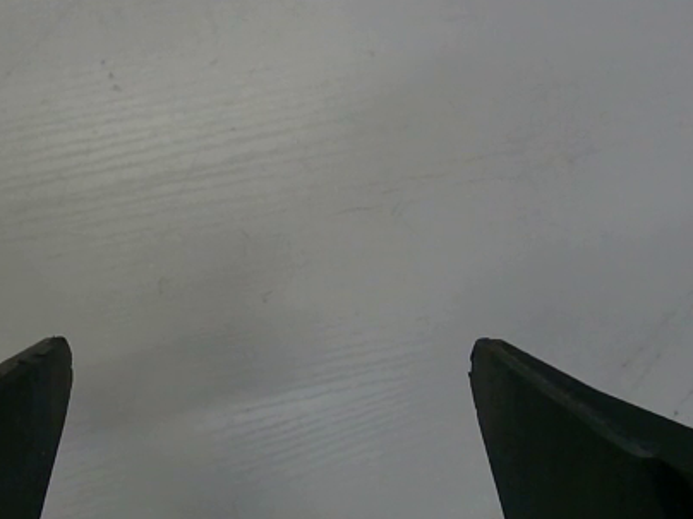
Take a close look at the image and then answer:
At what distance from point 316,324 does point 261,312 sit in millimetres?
22

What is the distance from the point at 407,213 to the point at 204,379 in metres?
0.100

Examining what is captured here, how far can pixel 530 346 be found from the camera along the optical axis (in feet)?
0.924

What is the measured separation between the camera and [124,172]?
0.237m

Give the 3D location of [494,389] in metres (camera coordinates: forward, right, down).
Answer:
(0.138, 0.029, 0.026)

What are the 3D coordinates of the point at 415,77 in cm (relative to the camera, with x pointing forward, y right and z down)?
(26.6, 2.7, -7.1)

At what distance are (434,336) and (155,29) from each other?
15.7 cm

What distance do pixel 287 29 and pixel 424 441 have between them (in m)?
0.167

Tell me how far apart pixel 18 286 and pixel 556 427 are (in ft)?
0.624

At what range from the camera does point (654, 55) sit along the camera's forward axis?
0.968 feet

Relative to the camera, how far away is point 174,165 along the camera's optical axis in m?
0.241

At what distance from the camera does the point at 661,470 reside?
3.22 inches

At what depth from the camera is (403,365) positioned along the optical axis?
267 millimetres

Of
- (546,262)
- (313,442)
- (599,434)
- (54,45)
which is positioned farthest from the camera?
(546,262)

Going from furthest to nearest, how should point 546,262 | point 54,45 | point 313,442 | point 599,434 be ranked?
point 546,262 > point 313,442 > point 54,45 > point 599,434

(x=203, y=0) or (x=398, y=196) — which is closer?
(x=203, y=0)

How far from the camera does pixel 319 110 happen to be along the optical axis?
25.6cm

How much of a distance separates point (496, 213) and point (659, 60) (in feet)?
0.326

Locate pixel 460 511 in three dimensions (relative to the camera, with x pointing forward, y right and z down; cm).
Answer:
(27.4, 4.5, 10.1)

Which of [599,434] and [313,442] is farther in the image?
[313,442]

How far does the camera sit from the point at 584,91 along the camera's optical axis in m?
0.286

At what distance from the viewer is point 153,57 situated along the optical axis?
0.239m
